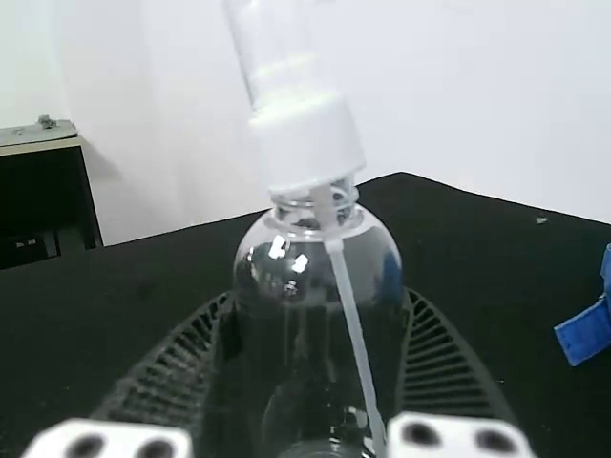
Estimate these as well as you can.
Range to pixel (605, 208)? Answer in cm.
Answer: 38.3cm
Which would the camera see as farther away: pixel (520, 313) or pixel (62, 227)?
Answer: Pixel (62, 227)
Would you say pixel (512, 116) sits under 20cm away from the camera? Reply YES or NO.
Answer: NO
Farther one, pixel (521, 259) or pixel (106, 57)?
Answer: Pixel (106, 57)
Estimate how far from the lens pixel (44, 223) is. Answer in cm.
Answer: 150.2cm
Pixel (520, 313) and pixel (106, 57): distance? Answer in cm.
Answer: 150.4cm
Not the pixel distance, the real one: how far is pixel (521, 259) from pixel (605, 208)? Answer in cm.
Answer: 17.4cm
